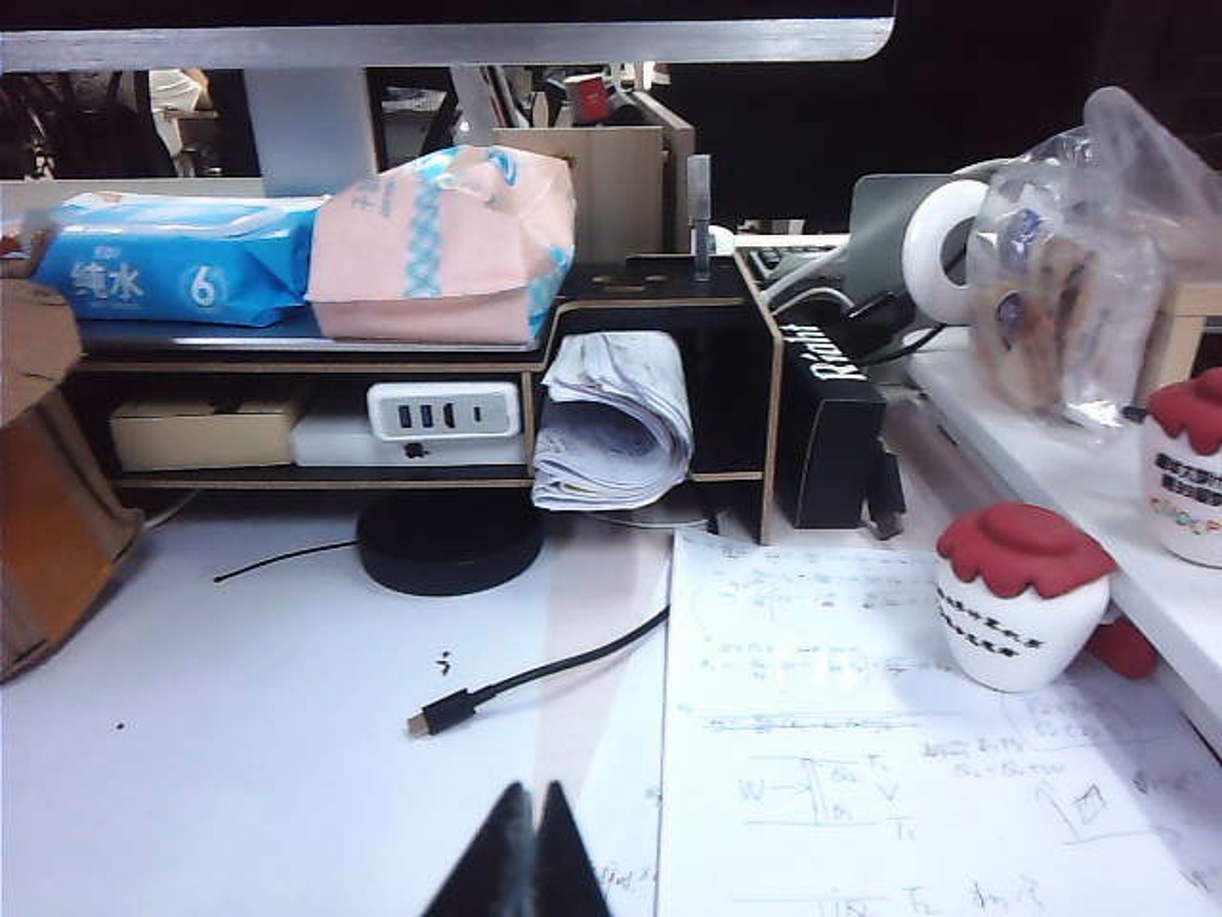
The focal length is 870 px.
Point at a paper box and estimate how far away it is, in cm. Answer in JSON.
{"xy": [222, 425], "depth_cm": 45.8}
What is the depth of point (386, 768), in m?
0.332
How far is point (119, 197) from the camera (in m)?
0.532
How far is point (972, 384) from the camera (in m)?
0.544
